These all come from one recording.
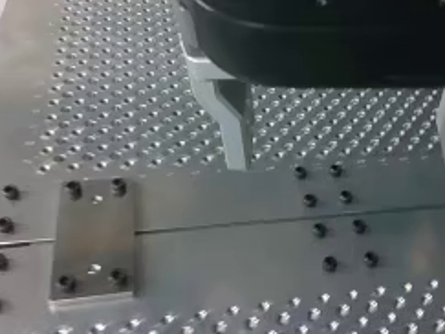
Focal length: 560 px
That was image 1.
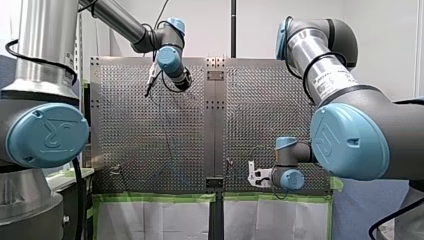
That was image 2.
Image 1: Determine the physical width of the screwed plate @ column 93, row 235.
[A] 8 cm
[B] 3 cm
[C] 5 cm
C
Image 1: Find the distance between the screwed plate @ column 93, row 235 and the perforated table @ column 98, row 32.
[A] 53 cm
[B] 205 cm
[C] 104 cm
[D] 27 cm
D
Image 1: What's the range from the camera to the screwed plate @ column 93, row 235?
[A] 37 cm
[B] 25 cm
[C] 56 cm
A
